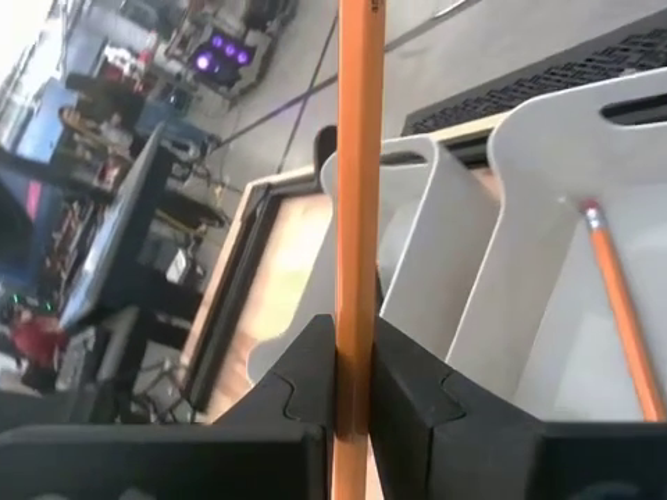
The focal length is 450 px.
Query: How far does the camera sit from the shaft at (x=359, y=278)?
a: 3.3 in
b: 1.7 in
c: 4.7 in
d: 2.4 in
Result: a
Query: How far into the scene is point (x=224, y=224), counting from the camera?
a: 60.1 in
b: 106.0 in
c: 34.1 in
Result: a
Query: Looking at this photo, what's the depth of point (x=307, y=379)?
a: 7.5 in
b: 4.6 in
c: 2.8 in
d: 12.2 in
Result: c
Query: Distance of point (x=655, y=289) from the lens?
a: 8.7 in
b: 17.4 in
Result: a
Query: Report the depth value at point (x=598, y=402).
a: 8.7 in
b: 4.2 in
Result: a
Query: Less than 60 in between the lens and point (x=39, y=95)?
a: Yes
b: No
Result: b
